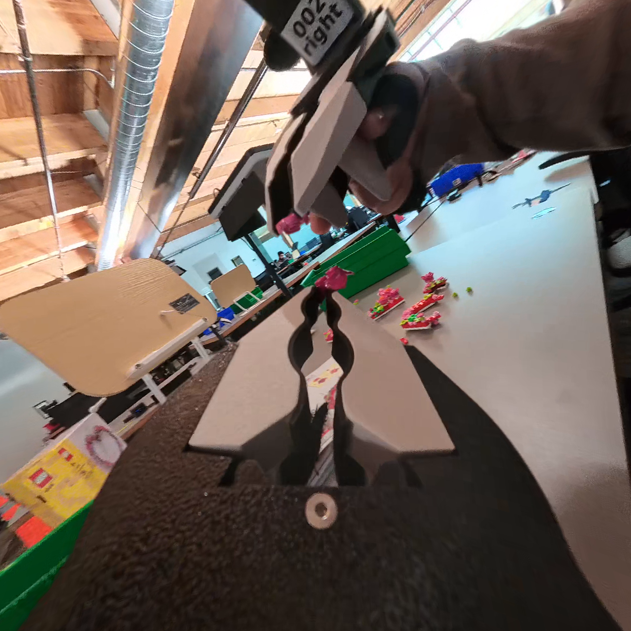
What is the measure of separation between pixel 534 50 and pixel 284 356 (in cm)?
25.4

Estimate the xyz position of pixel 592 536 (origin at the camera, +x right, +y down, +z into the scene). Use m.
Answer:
(0.133, 0.107, 0.129)

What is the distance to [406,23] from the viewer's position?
15.784 ft

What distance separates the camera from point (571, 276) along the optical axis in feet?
1.001

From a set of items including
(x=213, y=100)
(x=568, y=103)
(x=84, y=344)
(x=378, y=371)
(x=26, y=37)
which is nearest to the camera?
(x=378, y=371)

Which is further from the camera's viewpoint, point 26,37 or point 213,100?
point 213,100

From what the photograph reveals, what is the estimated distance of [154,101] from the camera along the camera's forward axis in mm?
2772

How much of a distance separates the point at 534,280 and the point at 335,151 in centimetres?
34.2

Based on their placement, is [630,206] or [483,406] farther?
[630,206]

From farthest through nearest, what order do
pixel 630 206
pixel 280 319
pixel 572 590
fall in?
pixel 630 206 > pixel 280 319 > pixel 572 590

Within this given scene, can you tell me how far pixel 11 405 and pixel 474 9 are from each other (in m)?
10.439

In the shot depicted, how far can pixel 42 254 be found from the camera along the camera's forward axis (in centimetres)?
447.0

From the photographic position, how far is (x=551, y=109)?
7.30 inches

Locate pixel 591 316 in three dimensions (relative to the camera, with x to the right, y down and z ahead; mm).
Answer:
(245, 2, 242)

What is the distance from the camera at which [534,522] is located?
0.167 ft

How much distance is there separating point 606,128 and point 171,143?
12.606ft

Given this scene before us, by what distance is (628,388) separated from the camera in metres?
0.278

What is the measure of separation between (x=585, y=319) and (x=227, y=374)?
0.313 m

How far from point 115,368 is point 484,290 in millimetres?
623

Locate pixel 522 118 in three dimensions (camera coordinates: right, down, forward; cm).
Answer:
(14.3, -13.6, 19.2)

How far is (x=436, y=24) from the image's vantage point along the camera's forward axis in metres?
5.017

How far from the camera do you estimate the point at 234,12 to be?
1.985 m

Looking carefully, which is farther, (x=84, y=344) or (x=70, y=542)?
(x=84, y=344)
